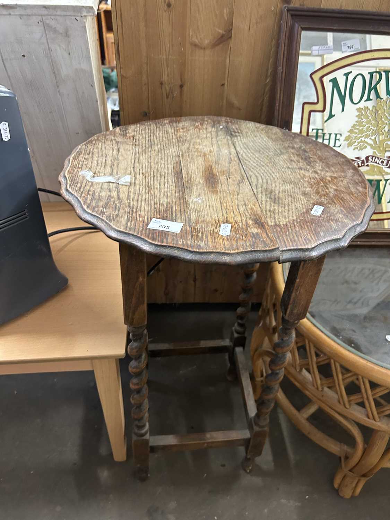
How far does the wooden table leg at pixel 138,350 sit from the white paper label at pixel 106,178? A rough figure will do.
It's about 16 inches.
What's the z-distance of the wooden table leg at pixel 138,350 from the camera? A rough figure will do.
Somewhere near 44 inches.
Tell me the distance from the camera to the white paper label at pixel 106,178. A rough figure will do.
It's about 40 inches away.
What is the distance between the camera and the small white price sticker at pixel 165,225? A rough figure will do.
36 inches or so.
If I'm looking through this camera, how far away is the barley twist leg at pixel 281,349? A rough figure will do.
Close to 46 inches.
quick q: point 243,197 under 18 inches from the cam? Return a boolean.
false
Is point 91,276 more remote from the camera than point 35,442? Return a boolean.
false
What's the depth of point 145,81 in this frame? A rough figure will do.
The depth is 56 inches.
